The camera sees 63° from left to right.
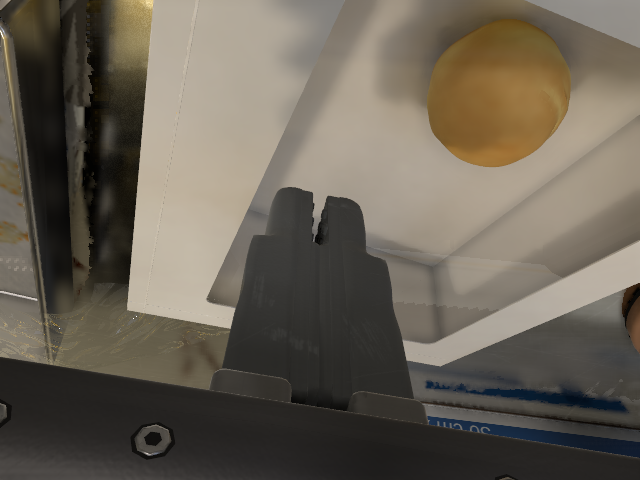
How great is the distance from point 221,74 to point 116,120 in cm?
15.1

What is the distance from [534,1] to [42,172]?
208 mm

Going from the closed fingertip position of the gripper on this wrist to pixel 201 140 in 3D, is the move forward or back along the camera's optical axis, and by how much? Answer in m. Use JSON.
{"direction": "back", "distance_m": 0.023}

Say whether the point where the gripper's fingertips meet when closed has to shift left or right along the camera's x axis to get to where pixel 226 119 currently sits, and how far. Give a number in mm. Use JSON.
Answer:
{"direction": "left", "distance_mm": 19}

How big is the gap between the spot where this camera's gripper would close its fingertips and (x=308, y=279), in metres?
0.046

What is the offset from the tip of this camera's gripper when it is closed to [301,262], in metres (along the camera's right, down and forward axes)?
(-0.001, 0.007, -0.040)

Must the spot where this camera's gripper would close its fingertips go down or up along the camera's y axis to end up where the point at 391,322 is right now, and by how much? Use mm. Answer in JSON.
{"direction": "down", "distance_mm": 18}

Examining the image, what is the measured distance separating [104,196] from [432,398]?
12.02 inches

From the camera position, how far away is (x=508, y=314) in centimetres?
21.8

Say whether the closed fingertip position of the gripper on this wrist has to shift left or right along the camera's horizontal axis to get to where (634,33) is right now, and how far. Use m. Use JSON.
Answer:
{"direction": "right", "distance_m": 0.061}

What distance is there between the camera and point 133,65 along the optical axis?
219 mm

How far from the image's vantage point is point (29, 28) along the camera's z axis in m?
0.176

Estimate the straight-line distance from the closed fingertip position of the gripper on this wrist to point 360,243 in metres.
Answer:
0.029

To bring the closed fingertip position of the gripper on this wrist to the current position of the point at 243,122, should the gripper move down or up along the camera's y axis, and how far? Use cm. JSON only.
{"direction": "up", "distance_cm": 2.6}

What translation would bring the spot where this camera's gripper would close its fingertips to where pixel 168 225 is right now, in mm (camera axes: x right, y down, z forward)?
(-47, -3, 18)

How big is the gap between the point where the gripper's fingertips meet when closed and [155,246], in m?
0.065

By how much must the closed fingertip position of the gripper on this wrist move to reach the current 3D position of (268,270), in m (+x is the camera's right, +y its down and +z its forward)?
(-0.008, 0.008, -0.046)

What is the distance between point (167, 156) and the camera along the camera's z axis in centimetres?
13.8

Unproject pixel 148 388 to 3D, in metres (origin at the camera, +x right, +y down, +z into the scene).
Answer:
(-0.021, 0.018, 0.064)

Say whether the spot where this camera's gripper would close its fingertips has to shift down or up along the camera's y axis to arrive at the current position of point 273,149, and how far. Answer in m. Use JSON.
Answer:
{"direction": "up", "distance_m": 0.021}
